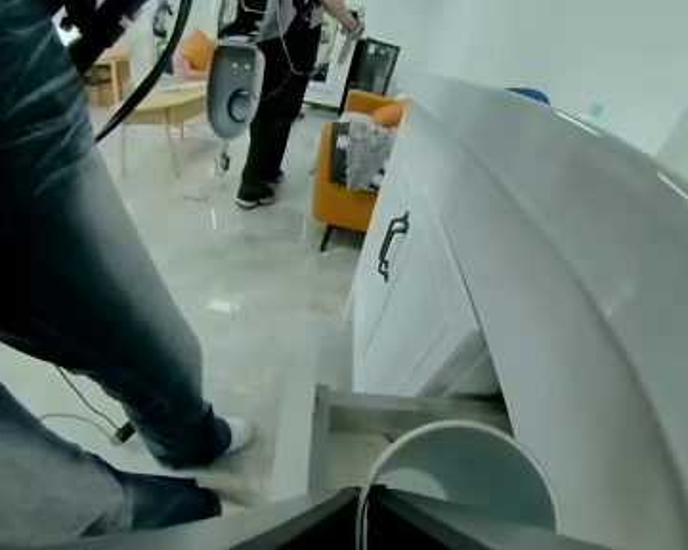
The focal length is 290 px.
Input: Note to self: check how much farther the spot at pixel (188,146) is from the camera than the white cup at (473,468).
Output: roughly 201.2 cm
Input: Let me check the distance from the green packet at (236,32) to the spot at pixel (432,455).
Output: no green packet in this image
